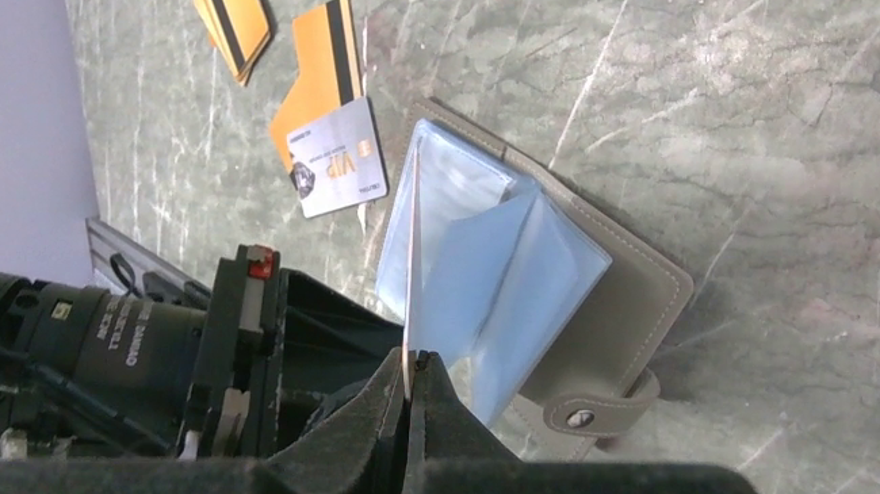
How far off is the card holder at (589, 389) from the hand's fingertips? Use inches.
4.6 in
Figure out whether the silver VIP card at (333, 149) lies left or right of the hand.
Left
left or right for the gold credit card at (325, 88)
Left
